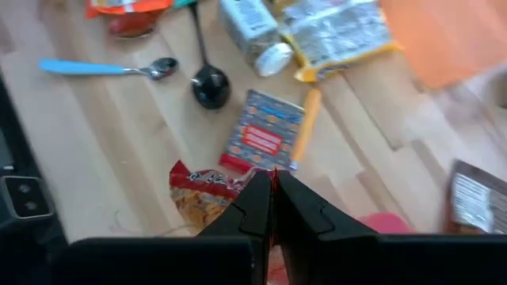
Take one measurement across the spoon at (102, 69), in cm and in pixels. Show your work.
True size ~ 14.8 cm
Edge pixels: (42, 70), (176, 69)
Apparent size = sqrt((176 - 42)**2 + (70 - 69)**2) = 134 px
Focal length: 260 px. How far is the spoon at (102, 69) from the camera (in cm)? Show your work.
Distance = focal length * true size / apparent size = 260 * 14.8 / 134 = 28.7 cm
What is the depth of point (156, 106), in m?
0.304
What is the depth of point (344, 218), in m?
0.067
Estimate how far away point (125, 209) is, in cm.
27.5
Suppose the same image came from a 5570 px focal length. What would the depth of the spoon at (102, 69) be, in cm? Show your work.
Distance = focal length * true size / apparent size = 5570 * 14.8 / 134 = 615.2 cm
